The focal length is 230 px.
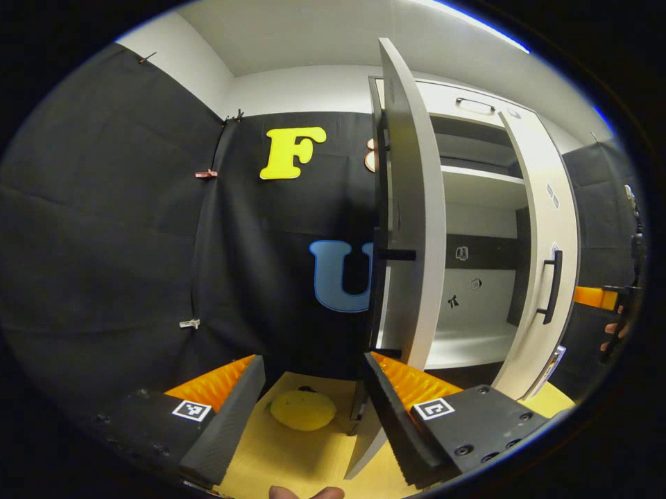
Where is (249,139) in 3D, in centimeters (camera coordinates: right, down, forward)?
(-38.5, -60.3, 88.7)

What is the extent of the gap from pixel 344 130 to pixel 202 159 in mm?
659

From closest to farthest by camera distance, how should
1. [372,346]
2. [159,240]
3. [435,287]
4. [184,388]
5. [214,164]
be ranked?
1. [184,388]
2. [435,287]
3. [372,346]
4. [159,240]
5. [214,164]

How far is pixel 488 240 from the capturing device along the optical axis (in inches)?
23.83

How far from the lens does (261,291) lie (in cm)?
86.6

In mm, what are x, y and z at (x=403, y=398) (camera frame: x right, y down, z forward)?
(36, 79, 79)

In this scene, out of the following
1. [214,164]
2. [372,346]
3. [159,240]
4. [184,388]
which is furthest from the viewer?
[214,164]

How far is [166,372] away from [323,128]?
1.36m

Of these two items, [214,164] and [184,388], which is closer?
[184,388]

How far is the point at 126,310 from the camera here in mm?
425

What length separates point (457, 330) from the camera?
57.6 cm

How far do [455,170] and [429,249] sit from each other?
383 millimetres

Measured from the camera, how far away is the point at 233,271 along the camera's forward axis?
863mm

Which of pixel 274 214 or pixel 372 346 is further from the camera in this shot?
pixel 274 214

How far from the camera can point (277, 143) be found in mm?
891

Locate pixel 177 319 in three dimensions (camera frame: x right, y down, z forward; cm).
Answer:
(-58.6, 30.7, 65.6)

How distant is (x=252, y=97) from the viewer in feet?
3.12

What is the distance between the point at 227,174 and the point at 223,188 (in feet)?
0.26

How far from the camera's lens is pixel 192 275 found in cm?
76.0

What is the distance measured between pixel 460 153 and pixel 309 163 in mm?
609

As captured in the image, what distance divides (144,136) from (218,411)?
84.0cm

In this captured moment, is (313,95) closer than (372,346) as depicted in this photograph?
No

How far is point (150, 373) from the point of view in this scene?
449mm
